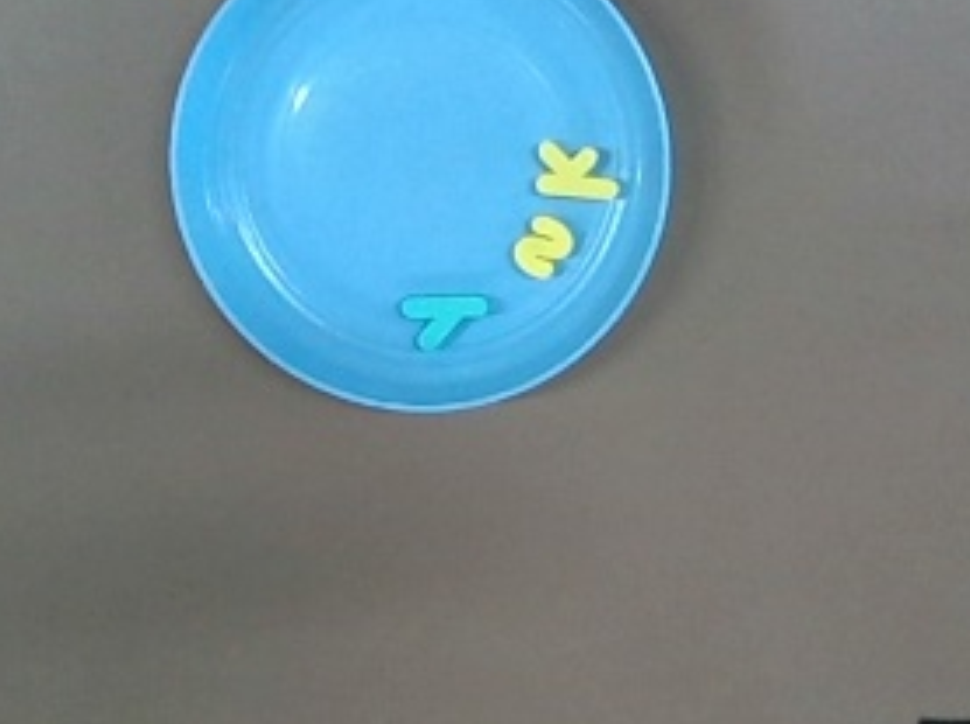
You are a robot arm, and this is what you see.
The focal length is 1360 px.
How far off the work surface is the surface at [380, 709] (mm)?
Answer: ~0 mm
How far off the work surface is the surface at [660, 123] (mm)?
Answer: ~26 mm
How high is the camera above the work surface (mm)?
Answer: ~559 mm
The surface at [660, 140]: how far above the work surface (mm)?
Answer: ~22 mm
